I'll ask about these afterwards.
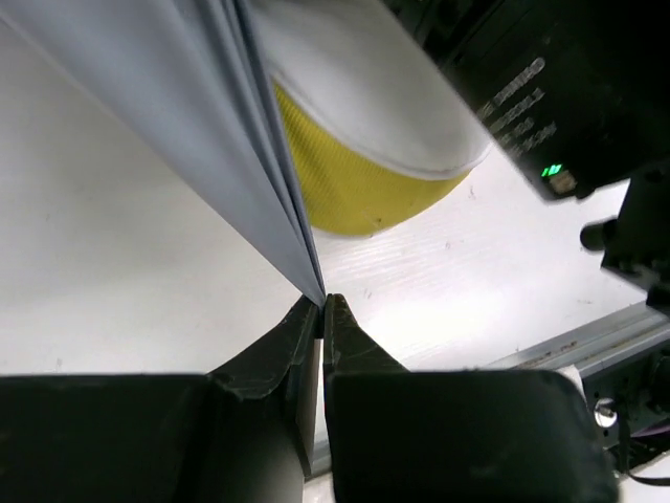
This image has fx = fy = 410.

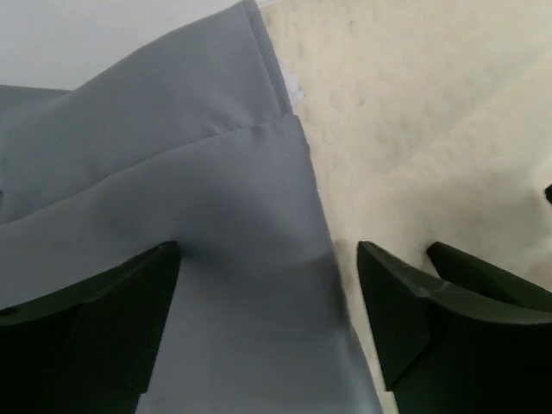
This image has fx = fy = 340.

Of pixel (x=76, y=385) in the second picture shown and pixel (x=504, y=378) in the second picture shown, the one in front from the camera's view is pixel (x=504, y=378) in the second picture shown.
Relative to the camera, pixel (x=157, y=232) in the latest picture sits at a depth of 15 cm.
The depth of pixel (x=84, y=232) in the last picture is 15 cm.
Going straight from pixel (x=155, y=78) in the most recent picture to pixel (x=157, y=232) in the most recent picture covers 7 cm.
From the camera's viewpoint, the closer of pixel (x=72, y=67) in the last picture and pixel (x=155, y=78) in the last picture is pixel (x=155, y=78) in the last picture.
